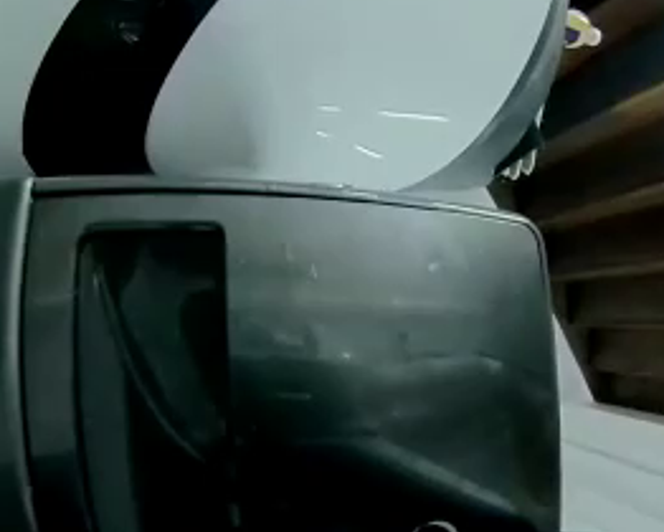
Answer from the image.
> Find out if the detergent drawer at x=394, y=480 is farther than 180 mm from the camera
no
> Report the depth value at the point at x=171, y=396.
about 76 mm
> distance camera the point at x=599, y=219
about 1361 mm
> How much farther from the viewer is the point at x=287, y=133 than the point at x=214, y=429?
about 265 mm
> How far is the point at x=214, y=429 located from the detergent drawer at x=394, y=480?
about 43 mm
